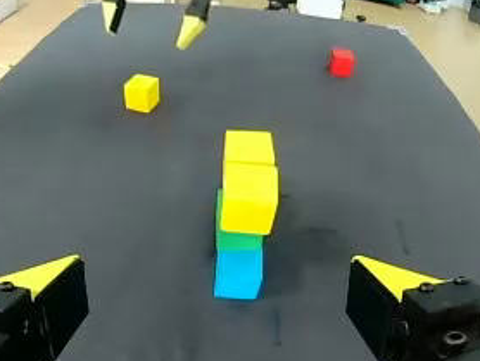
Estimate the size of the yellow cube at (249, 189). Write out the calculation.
Actual size: about 4.0 cm
Endpoints: (246, 232), (252, 165)
Size in pixels = sqrt((252 - 246)^2 + (232 - 165)^2) = 67 px
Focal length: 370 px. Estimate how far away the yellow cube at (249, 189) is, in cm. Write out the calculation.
Depth = focal length * actual size / size in pixels = 370 * 4.0 / 67 = 22.1 cm
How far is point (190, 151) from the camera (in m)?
0.360
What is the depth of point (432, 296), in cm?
6.7
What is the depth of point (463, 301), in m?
0.061
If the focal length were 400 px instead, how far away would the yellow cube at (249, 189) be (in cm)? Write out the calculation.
Depth = focal length * actual size / size in pixels = 400 * 4.0 / 67 = 23.9 cm
